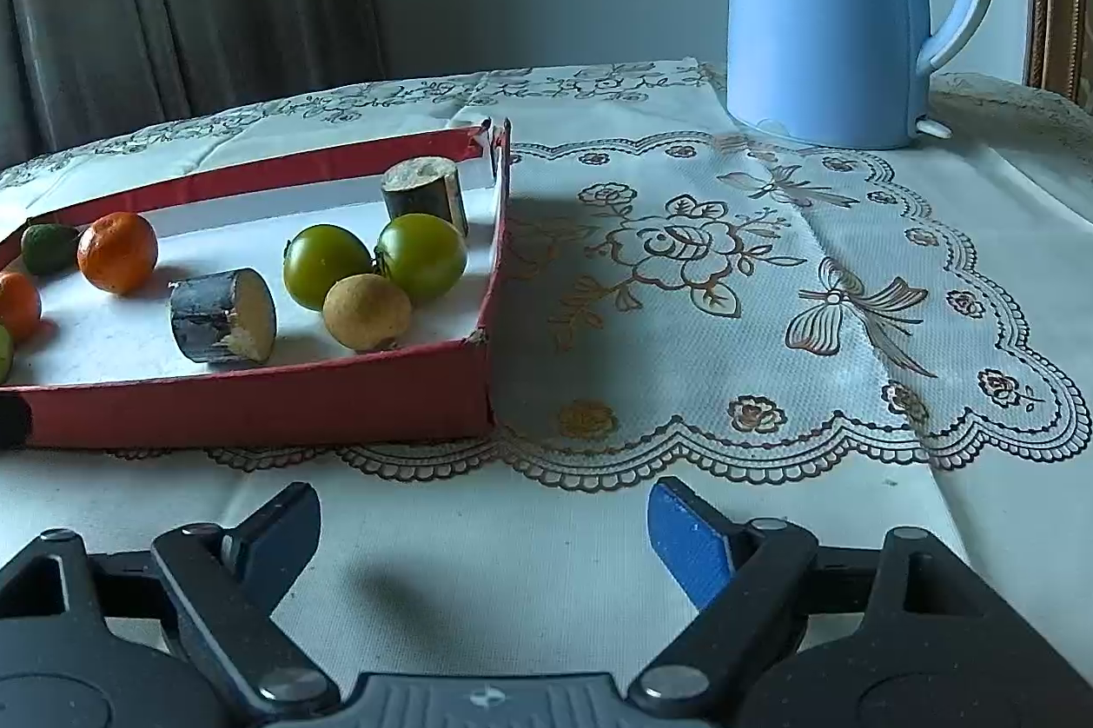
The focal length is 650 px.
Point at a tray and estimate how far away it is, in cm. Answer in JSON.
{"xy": [319, 392], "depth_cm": 17.9}
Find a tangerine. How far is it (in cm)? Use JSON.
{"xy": [116, 255], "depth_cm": 28.1}
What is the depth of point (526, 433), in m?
0.19
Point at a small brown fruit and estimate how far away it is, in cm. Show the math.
Pixel: (367, 310)
Edge pixels: (337, 340), (393, 284)
Size in the image = sqrt((393 - 337)^2 + (340 - 284)^2) = 79 px
Real size: about 2.8 cm
Distance = focal length * real size / size in the image = 650 * 2.8 / 79 = 23.0 cm
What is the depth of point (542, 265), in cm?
27.5
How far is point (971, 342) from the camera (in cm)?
19.4
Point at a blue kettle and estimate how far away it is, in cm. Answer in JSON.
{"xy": [836, 51], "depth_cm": 33.4}
